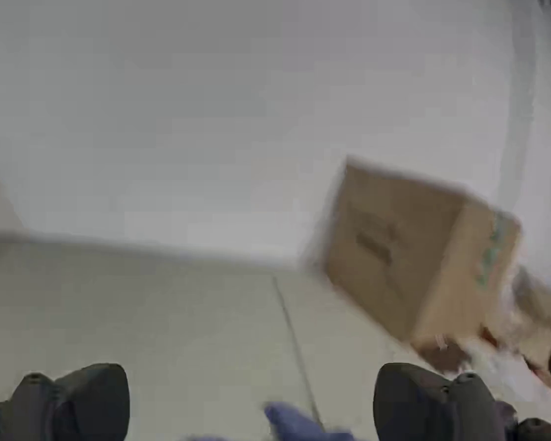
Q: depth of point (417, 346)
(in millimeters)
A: 792mm.
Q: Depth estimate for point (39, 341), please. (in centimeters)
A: 44.2cm.
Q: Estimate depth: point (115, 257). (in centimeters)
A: 100.4cm.
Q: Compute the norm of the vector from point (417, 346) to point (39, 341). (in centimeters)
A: 107.3cm.
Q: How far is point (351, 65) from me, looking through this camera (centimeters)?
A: 101.1cm.
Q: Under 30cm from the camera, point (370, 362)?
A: Nope.
